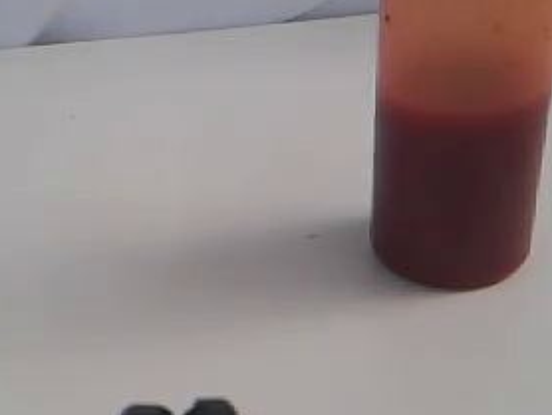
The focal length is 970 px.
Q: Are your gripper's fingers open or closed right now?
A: Nearly or fully closed
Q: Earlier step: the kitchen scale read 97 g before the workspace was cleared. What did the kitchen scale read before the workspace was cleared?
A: The kitchen scale read 97 g.
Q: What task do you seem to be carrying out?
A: I seem to be approaching something on the table, perhaps to pick it up, but the exact task isn't clear.
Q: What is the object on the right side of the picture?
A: It is a clear container, probably a bottle, partly filled with dark red liquid.
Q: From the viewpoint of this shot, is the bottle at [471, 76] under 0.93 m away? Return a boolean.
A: true
